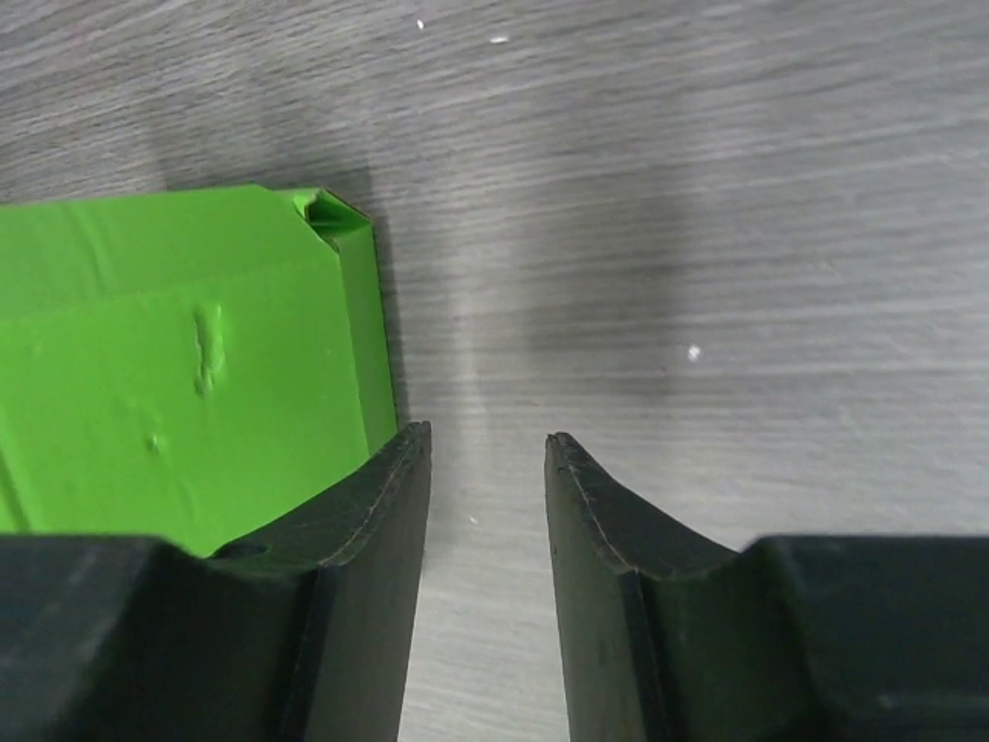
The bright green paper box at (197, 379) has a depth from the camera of 13 centimetres.
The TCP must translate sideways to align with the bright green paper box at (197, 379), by 6 centimetres to the left.
